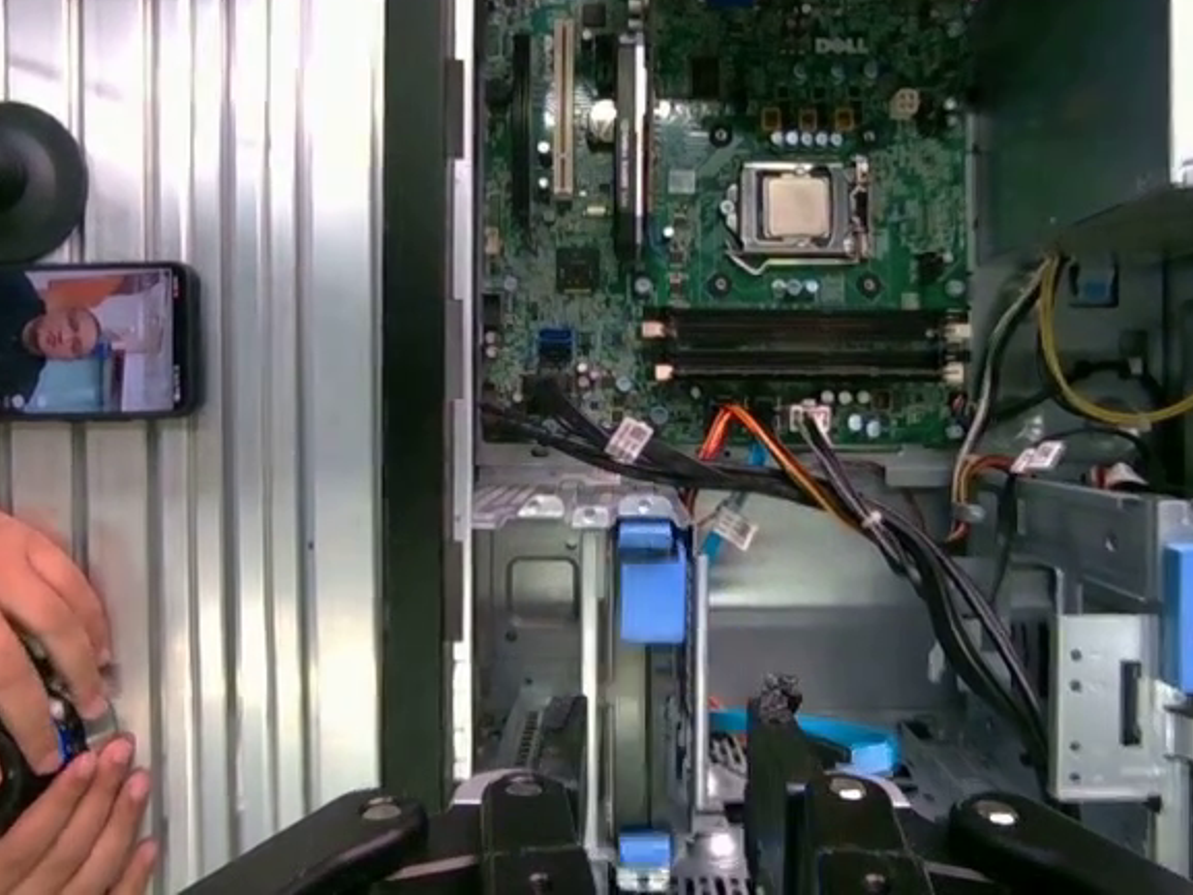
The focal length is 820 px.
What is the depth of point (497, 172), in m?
0.405
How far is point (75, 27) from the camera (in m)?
0.424
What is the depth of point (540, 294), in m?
0.406
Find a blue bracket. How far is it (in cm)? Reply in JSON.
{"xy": [650, 544], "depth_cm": 26.4}
